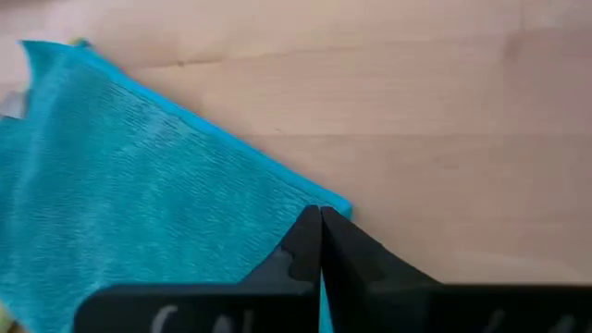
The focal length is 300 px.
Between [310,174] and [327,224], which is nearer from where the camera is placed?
[327,224]

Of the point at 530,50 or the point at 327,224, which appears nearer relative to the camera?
the point at 327,224

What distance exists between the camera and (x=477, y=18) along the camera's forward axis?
13.8cm

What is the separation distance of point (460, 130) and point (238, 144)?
106 mm

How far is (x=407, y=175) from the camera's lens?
13.3 cm

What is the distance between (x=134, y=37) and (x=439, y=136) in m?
0.216

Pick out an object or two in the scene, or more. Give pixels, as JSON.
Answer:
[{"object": "thin teal strip", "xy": [321, 298]}]

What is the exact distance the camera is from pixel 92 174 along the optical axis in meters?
0.183

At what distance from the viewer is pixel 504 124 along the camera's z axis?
12.5cm

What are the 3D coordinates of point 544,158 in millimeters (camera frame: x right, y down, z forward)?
(99, -3, 117)

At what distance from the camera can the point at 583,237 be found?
4.26 inches

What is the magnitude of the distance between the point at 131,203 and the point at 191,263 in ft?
0.173

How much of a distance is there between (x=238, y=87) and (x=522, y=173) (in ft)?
0.476

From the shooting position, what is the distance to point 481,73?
0.132 metres

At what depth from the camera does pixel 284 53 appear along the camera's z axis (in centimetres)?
17.0

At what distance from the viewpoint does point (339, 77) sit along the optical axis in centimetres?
15.5

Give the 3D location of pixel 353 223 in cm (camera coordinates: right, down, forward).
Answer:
(1.6, 1.6, 8.3)

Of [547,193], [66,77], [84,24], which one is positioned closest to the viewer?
[547,193]
